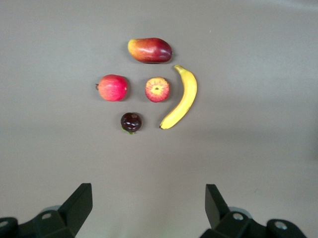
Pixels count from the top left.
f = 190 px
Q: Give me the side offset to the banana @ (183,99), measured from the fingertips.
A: 7.5 centimetres to the right.
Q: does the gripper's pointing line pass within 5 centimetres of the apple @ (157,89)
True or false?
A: False.
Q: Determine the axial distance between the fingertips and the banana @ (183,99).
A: About 39.3 centimetres.
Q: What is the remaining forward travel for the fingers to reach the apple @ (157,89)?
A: About 36.6 centimetres.
